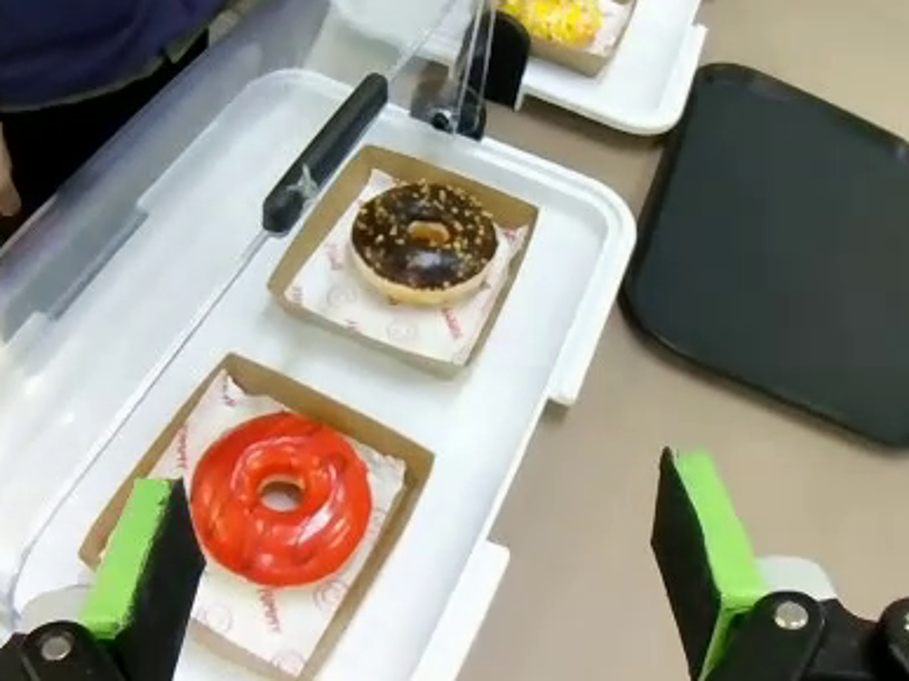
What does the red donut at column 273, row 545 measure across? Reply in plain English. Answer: Measured across, the red donut at column 273, row 545 comes to 9.1 cm.
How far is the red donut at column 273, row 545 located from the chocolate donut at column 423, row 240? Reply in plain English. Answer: The distance of the red donut at column 273, row 545 from the chocolate donut at column 423, row 240 is about 21.6 cm.
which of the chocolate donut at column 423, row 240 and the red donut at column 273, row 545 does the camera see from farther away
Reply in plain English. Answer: Depth comparison of the chocolate donut at column 423, row 240 and the red donut at column 273, row 545: the farther is the chocolate donut.
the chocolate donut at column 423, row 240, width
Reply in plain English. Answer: The real-world width of the chocolate donut at column 423, row 240 is close to 9.1 cm.
